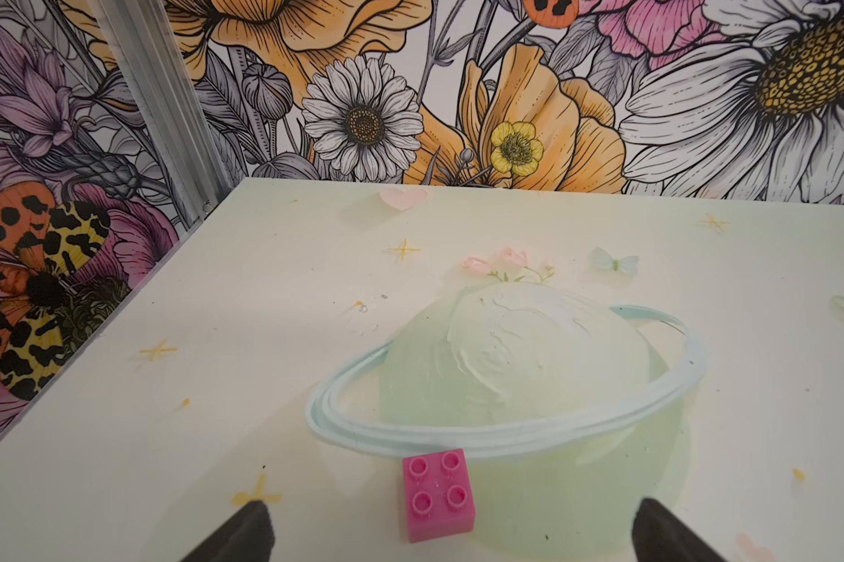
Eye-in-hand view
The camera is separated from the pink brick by 17.1cm.
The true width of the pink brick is 3.0cm.
